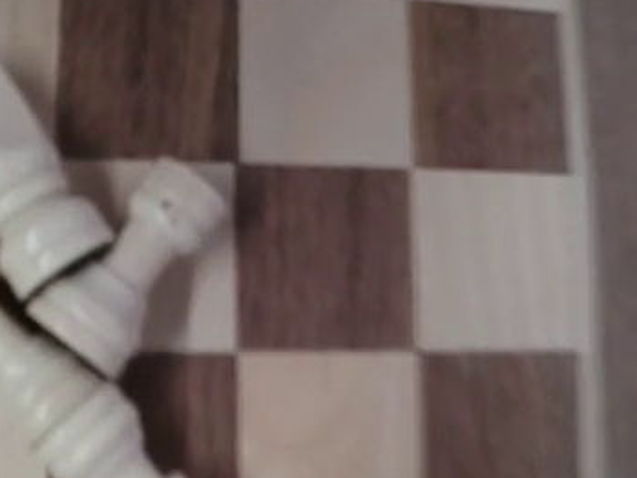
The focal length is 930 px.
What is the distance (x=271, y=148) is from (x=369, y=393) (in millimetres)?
43

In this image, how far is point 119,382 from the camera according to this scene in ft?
0.464

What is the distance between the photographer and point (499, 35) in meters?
0.165

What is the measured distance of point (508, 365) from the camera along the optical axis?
0.510 ft

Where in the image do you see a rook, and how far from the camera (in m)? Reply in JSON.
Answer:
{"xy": [128, 274], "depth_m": 0.132}

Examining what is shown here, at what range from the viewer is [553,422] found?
0.156 meters

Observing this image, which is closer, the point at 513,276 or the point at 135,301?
the point at 135,301

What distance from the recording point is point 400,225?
15.5 centimetres

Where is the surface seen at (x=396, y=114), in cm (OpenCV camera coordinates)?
(1.3, -2.1, 15.8)

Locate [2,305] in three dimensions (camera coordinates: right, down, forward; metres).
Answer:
(-0.047, 0.010, 0.133)

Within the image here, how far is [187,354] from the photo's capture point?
0.473 feet

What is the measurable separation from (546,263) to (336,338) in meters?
0.040

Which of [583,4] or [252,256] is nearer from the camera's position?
[252,256]

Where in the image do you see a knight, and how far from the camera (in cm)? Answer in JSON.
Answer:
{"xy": [0, 183], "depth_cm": 12.9}

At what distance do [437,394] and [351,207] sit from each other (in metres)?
0.034

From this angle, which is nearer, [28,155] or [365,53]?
[28,155]

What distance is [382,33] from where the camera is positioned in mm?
160

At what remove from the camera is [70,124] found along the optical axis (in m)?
0.146

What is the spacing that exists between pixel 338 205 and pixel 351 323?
0.064 feet
